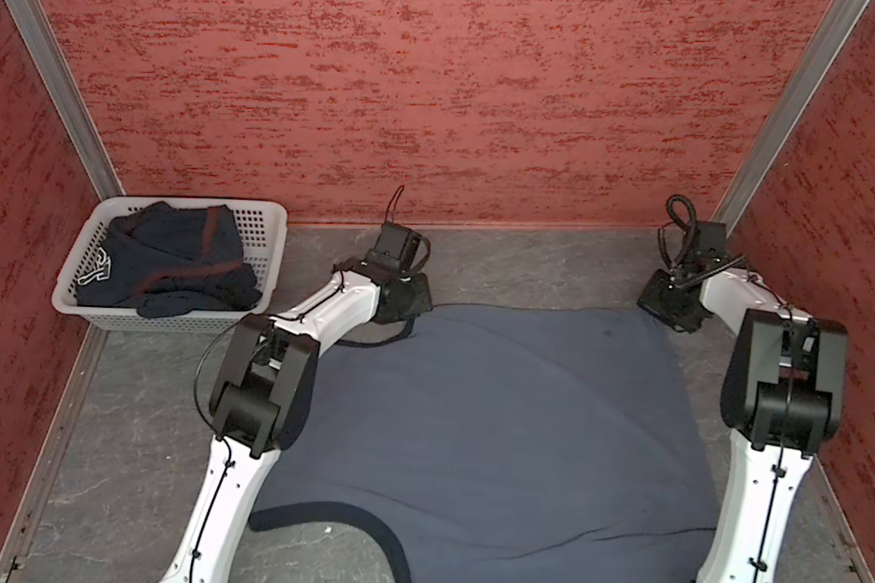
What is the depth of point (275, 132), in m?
1.10
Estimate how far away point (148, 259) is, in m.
1.06
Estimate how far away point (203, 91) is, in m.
1.03
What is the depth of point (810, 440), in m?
0.62
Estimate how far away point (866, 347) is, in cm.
89.5
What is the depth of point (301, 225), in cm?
128.3
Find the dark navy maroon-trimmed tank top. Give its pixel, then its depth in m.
(159, 258), 1.070 m
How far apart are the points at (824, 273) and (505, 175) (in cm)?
54.4
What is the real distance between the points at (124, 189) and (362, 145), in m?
0.48
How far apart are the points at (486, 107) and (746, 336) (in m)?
0.58
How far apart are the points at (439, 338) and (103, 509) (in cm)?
56.7
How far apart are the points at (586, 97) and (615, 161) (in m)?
0.16
